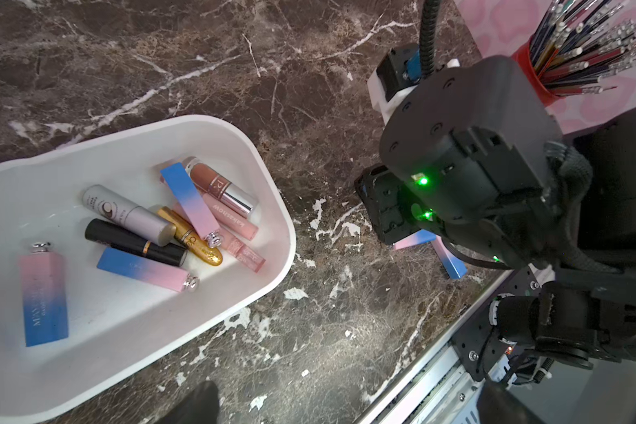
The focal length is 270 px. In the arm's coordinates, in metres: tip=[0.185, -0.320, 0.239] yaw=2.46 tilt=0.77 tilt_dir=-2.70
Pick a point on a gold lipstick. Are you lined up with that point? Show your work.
Gold lipstick: pixel (187, 237)
Spot straight below the gripper: (267, 331)
Offset right in the picture ~ -0.083 m
Offset up in the picture ~ 0.087 m
Picture right, in the arm's axes = (cos(yaw), sin(yaw)) = (cos(2.46), sin(2.46)) = (-0.777, 0.630)
Picture up, in the arm's axes = (-sin(yaw), cos(yaw)) = (-0.630, -0.777)
Move = offset right * picture right + offset up * picture up = -0.083 * (-0.777, 0.630) + 0.087 * (-0.630, -0.777) = (0.010, -0.120) m
Goal = tip + move = (0.185, -0.320) + (0.010, -0.120) = (0.195, -0.440) m
Length of the move = sqrt(0.010**2 + (-0.120)**2) = 0.120 m
Lined up (within 0.02 m)? 0.120 >= 0.02, so no
